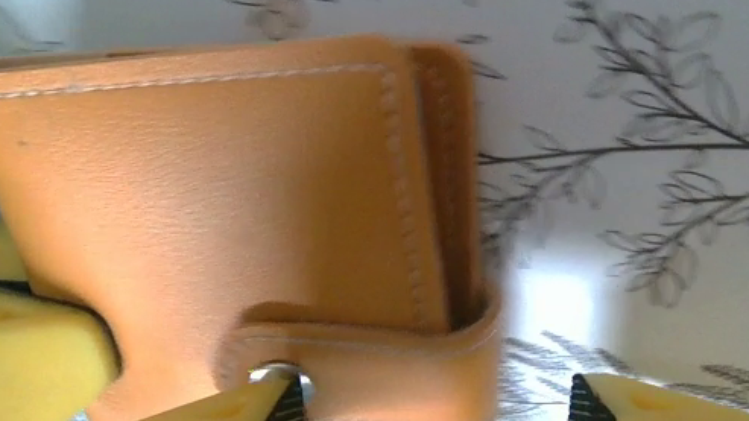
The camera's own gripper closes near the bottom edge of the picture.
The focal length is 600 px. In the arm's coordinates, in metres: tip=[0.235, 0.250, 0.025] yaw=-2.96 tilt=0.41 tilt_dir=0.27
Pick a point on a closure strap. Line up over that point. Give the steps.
Closure strap: at (379, 353)
Spot straight below the gripper: (435, 403)
Gap right in the picture ~ -0.008 m
Gap up in the picture ~ 0.012 m
Picture right, in the arm's axes = (cos(yaw), sin(yaw)) = (cos(-2.96), sin(-2.96)) = (-0.984, -0.181)
Picture up, in the arm's axes = (-sin(yaw), cos(yaw)) = (0.181, -0.984)
Move = gap right * picture right + gap up * picture up = -0.008 * (-0.984, -0.181) + 0.012 * (0.181, -0.984) = (0.010, -0.010) m
Target = tip + move = (0.235, 0.250) + (0.010, -0.010) = (0.245, 0.240) m
Distance to move = sqrt(0.010**2 + (-0.010)**2) = 0.014 m
Lined up before the move (within 0.02 m)? 0.014 < 0.02, so yes
